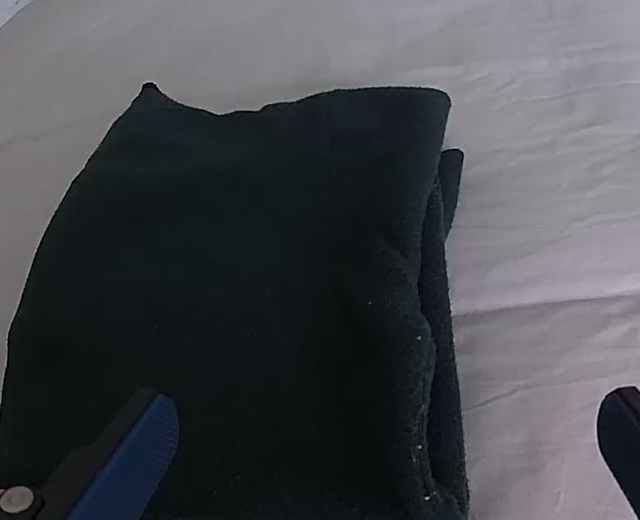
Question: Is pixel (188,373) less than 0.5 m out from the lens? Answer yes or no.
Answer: Yes.

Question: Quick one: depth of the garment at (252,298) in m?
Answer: ~0.212 m.

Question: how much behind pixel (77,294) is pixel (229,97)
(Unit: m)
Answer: ~0.175 m.

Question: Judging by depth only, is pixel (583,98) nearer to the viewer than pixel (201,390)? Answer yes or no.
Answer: No.

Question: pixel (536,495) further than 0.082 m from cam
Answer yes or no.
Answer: Yes.

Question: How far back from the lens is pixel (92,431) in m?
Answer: ~0.190 m.

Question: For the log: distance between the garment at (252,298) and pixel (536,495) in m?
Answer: ~0.140 m.

